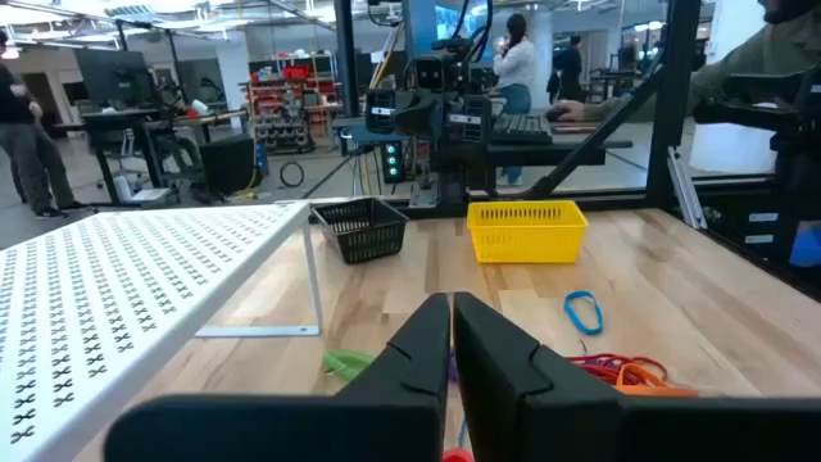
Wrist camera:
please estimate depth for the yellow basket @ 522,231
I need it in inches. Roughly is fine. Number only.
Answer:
21
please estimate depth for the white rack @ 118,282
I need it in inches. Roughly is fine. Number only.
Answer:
10
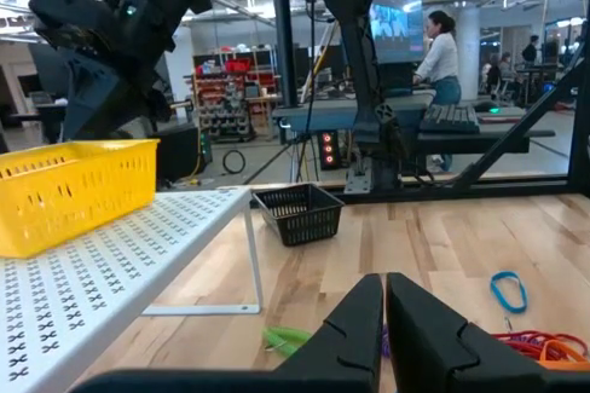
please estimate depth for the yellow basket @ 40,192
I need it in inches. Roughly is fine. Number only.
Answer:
11
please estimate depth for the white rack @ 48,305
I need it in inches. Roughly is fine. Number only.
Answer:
8
